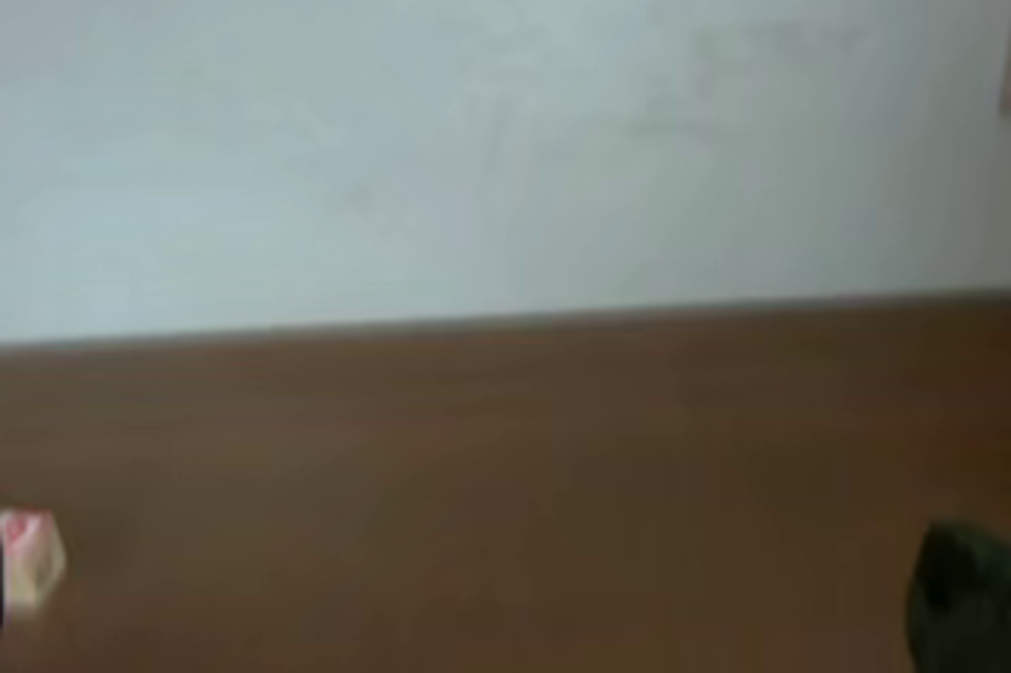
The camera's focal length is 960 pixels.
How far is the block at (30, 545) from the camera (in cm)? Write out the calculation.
Physical size ≈ 4.4 cm
Edge pixels: (26, 512), (38, 605)
Size in the image = √((38 − 26)² + (605 − 512)²) = 94 px
Distance = focal length × physical size ÷ size in the image = 960 × 4.4 ÷ 94 = 44.9 cm
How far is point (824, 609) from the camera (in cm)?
42.2
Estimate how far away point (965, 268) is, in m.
0.654
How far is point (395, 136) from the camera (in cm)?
62.3
